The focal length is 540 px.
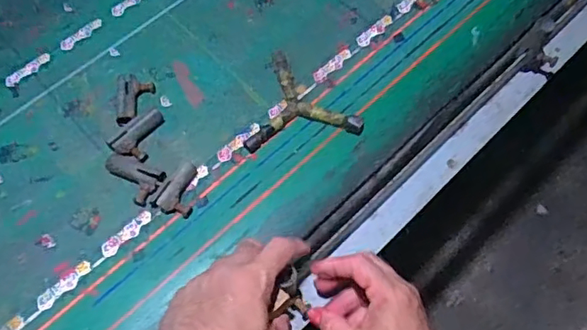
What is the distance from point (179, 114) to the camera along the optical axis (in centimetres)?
61.3

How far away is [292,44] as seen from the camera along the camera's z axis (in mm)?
654

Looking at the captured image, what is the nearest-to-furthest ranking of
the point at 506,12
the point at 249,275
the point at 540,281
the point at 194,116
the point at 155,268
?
the point at 249,275 → the point at 155,268 → the point at 194,116 → the point at 506,12 → the point at 540,281

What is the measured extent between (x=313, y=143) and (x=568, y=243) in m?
1.10

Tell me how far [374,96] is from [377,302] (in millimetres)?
269

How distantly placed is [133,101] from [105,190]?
10.9cm

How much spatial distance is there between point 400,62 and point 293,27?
0.14 meters

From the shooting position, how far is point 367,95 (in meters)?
0.63

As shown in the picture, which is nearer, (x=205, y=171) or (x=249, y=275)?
(x=249, y=275)

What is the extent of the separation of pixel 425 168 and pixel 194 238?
0.27 meters

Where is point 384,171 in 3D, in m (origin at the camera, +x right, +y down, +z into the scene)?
(0.102, 0.007, 0.600)

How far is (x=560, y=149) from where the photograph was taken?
1524 mm

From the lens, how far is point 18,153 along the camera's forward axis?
591mm

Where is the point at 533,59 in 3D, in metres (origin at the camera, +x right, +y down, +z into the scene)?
(0.274, -0.121, 0.613)

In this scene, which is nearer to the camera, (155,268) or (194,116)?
(155,268)

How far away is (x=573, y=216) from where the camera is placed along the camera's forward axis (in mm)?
1456

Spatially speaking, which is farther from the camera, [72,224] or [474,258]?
[474,258]

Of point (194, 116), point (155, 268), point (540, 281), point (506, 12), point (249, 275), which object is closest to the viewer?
point (249, 275)

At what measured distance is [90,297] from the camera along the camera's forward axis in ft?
1.72

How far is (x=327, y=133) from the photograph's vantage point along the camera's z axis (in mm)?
603

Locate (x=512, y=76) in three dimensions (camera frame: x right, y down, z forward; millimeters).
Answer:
(251, -102, 618)

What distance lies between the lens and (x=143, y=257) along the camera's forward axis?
543mm

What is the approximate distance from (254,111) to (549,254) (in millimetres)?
1084
